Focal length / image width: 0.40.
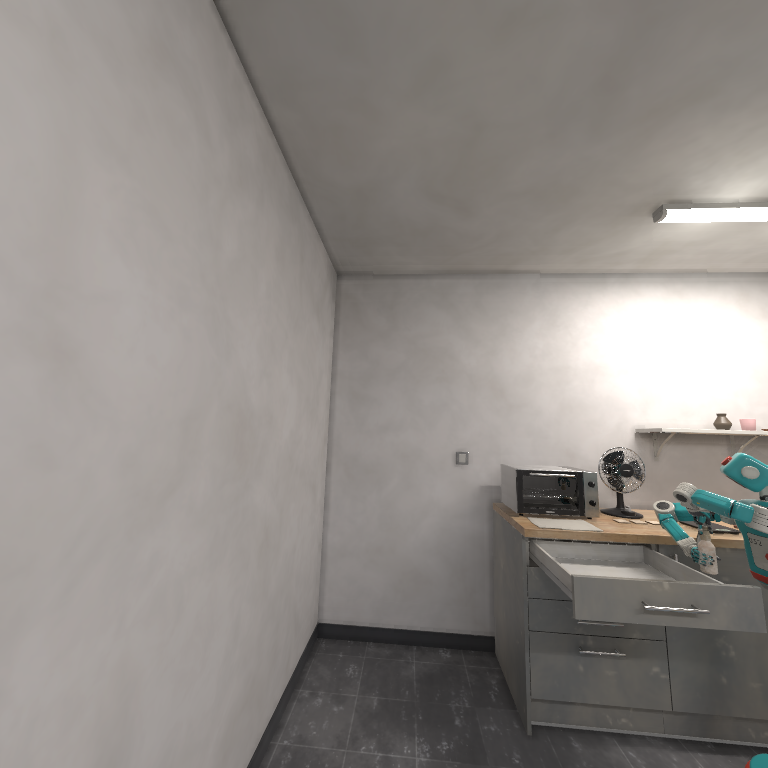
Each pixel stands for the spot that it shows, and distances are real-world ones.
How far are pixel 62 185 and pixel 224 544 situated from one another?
0.99 meters

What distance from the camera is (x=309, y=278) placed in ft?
6.17

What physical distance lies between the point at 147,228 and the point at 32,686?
844 mm

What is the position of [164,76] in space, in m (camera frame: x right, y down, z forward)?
(-0.509, -0.713, 0.767)

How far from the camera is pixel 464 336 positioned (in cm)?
241.4

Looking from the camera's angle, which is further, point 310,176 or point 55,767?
point 310,176

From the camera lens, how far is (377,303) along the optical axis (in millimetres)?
2502

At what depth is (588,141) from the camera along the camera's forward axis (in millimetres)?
1350

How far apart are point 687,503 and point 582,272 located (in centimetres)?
175.2

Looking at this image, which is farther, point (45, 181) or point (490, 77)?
point (490, 77)

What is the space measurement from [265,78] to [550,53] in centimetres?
94.4

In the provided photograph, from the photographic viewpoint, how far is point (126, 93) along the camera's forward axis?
667mm

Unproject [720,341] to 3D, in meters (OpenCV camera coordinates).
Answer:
(2.316, -0.292, 2.275)

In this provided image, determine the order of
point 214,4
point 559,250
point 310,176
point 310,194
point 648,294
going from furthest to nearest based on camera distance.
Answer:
point 648,294
point 559,250
point 310,194
point 310,176
point 214,4

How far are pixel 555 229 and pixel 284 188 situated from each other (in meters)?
1.51

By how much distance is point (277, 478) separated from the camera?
147.7 centimetres

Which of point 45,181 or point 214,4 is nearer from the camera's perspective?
point 45,181

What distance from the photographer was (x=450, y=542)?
7.251 ft

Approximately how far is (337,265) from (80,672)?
7.551 ft

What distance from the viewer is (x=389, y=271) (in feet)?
8.15

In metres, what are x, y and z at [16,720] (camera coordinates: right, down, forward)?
(-0.555, 0.508, 0.499)

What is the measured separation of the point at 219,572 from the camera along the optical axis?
1033mm

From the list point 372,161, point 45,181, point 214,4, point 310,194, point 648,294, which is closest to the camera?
point 45,181
